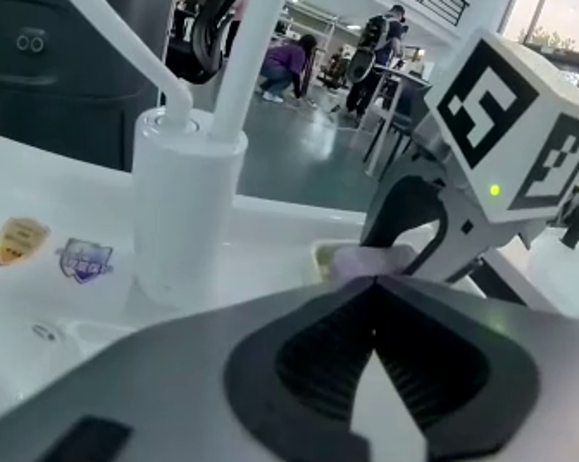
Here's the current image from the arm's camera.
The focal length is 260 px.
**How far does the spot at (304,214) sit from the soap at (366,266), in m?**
Around 0.085 meters, point to point.

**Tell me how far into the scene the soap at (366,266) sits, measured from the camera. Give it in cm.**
That's 19.7 centimeters.

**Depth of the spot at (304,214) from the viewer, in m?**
0.256 meters, roughly.

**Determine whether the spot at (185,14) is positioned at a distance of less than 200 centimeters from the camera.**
Yes

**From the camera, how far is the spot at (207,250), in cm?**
It's 15.6 centimeters away.

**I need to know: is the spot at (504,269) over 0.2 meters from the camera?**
Yes

